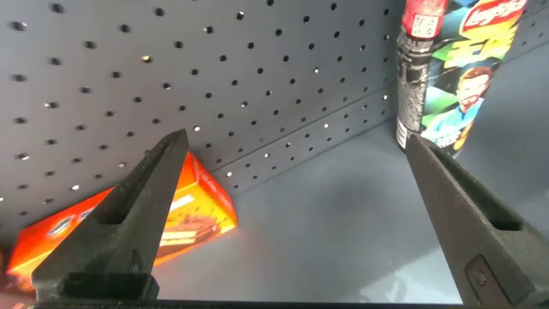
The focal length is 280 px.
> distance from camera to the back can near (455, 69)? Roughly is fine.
220 millimeters
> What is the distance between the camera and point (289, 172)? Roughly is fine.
335 millimeters
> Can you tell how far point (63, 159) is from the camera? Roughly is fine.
228 millimeters
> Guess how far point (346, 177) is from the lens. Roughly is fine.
311 millimeters
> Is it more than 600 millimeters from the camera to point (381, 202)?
No
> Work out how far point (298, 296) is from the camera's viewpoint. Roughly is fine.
245 millimeters
